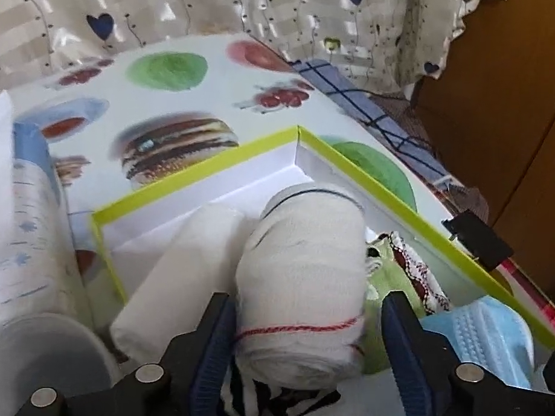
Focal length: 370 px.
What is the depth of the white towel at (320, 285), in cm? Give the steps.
True size: about 4.4 cm
Opposite edges: (237, 284), (366, 287)
Apparent size = sqrt((366 - 237)^2 + (287 - 284)^2) = 129 px
Depth = focal length * true size / apparent size = 370 * 4.4 / 129 = 12.6 cm
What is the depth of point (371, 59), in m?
0.801
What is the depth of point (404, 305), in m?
0.110
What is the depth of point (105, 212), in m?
0.185
